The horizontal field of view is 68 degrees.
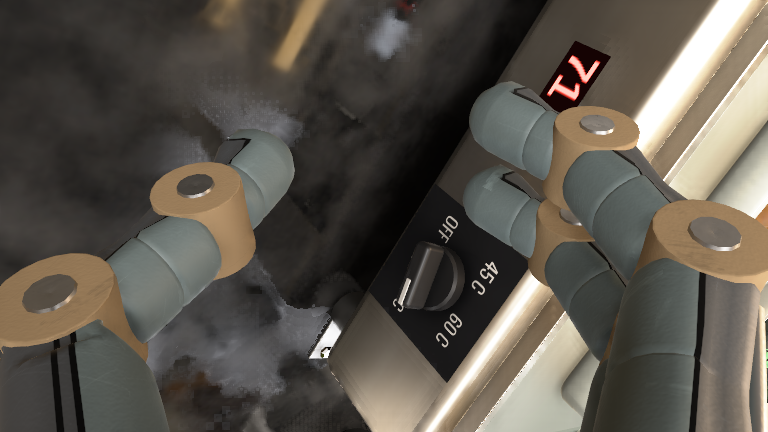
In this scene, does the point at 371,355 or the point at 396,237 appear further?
the point at 396,237

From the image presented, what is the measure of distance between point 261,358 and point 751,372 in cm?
37.2

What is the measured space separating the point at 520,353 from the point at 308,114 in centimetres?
17.5

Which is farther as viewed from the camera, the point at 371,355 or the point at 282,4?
the point at 371,355

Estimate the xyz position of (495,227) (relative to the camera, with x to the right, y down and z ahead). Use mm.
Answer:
(22, 2, 115)

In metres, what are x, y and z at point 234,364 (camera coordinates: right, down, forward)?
(-0.103, 0.102, 0.391)

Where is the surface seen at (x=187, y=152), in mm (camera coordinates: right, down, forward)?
(-98, -32, 284)

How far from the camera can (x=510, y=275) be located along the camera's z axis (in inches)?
11.99

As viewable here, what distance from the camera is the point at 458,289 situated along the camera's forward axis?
0.317 metres

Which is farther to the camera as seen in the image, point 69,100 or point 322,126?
point 322,126

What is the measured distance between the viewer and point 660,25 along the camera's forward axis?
0.274 meters

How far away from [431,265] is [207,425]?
21.9 centimetres

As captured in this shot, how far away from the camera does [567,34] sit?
30.8 cm

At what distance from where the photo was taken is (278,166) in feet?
0.361

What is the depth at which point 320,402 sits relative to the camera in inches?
18.84

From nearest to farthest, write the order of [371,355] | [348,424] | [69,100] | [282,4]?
[69,100] → [282,4] → [371,355] → [348,424]

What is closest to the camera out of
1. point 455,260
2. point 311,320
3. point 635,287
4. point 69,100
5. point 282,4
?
point 635,287

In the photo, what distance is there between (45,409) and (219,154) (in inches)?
2.24

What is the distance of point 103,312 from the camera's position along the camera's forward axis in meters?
0.078

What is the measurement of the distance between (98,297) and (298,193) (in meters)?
0.262

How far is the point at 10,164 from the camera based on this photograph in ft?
0.791

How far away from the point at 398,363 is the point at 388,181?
11.6 cm

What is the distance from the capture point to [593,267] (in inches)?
3.78
